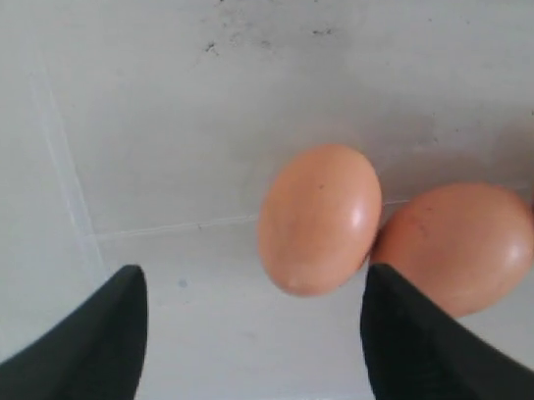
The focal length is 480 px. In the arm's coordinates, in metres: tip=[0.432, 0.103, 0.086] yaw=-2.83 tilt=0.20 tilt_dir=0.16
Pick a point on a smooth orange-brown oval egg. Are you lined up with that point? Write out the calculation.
Smooth orange-brown oval egg: at (321, 210)
Going straight down, the gripper lands at: (281, 222)
Gap right in the image ≈ 0.012 m
Gap up in the image ≈ 0.006 m
Image right, in the arm's axes = (cos(yaw), sin(yaw)) = (cos(-2.83), sin(-2.83)) = (-0.952, -0.307)
Image up, in the arm's axes = (-sin(yaw), cos(yaw)) = (0.307, -0.952)
Move = gap right × image right + gap up × image up = 0.012 × (-0.952, -0.307) + 0.006 × (0.307, -0.952) = (-0.010, -0.009) m
Target = tip + move = (0.432, 0.103) + (-0.010, -0.009) = (0.422, 0.094) m
Length of the move = √((-0.010)² + (-0.009)²) = 0.013 m
Lined up (within 0.02 m)? 0.013 < 0.02, so yes
